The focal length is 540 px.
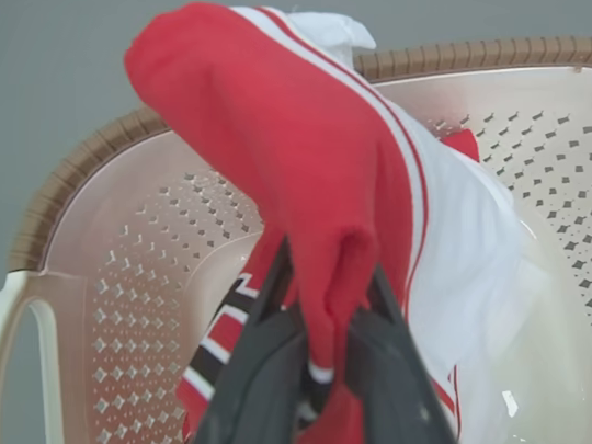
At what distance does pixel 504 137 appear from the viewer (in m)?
0.28

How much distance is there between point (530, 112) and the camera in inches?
10.26

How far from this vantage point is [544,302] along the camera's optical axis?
1.107 feet

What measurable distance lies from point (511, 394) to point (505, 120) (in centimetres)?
17.6

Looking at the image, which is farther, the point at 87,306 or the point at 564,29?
the point at 564,29

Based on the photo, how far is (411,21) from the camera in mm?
397

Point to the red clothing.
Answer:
(279, 121)

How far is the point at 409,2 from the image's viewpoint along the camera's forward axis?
1.315ft

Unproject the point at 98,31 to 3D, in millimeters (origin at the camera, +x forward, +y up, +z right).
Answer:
(397, 140, -145)

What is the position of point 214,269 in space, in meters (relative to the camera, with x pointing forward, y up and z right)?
(0.347, -0.031, -0.051)

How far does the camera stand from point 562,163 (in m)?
0.29

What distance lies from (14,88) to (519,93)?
0.34m

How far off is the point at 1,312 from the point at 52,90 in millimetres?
249

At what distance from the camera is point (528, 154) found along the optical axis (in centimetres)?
29.3

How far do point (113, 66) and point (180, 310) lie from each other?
18.7 centimetres

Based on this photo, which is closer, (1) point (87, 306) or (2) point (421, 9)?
(1) point (87, 306)

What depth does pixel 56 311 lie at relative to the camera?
21.3 centimetres
